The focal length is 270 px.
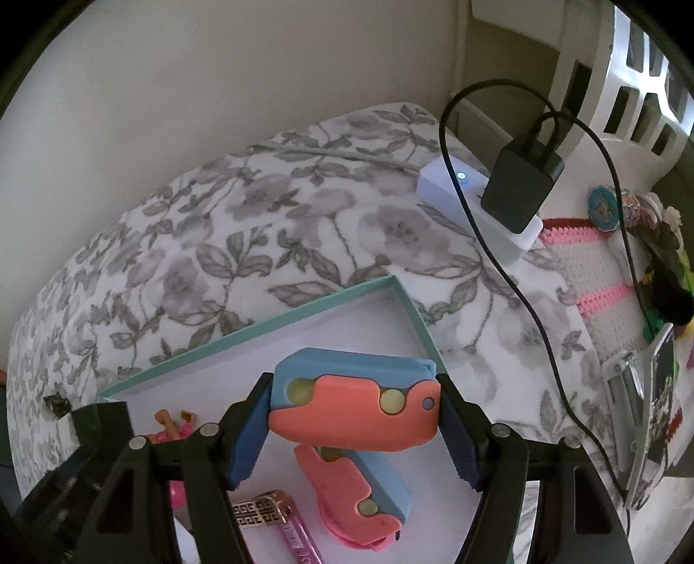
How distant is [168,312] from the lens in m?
0.21

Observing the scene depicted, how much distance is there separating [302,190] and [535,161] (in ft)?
0.69

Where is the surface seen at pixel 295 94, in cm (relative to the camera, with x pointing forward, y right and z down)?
(28.7, -8.1, -30.3)

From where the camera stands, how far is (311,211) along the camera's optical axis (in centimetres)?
23.4

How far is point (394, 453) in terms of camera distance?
0.496 ft

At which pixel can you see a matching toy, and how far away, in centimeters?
(354, 499), 10.6 centimeters

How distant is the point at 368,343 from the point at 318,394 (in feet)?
0.29

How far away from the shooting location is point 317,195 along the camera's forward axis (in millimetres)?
241

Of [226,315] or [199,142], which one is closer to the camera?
[226,315]

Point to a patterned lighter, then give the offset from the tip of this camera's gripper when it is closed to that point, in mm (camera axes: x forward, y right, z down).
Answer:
[278, 519], offset (-12, -45, 91)

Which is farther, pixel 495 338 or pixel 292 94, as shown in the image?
pixel 292 94

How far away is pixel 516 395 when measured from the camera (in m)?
0.16

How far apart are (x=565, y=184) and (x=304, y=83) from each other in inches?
13.98

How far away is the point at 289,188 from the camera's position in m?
0.25

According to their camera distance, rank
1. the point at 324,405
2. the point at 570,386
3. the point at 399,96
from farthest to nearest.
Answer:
the point at 399,96 → the point at 570,386 → the point at 324,405

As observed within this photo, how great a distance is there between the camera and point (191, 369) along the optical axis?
0.588 feet

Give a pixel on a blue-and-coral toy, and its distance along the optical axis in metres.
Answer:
[354, 404], 0.095 metres

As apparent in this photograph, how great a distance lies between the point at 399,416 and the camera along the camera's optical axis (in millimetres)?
94

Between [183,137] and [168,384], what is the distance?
341 mm

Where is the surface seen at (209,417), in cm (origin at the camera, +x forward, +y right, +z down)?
(16.9, -10.8, 8.5)
